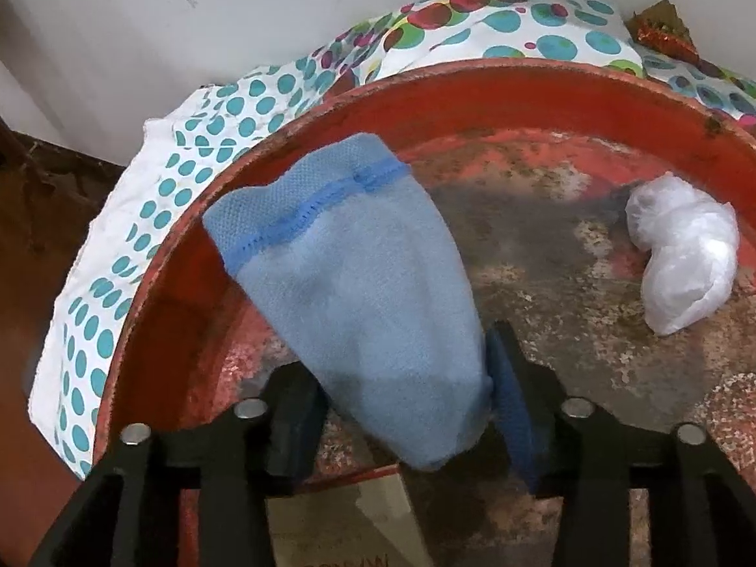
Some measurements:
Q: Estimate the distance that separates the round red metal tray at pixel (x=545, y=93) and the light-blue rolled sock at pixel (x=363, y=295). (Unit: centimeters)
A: Approx. 14.2cm
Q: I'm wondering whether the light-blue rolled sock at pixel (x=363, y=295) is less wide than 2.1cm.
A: No
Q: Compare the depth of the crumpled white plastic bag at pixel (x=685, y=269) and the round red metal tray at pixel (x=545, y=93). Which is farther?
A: The round red metal tray
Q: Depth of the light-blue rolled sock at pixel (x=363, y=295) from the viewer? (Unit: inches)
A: Approx. 3.9in
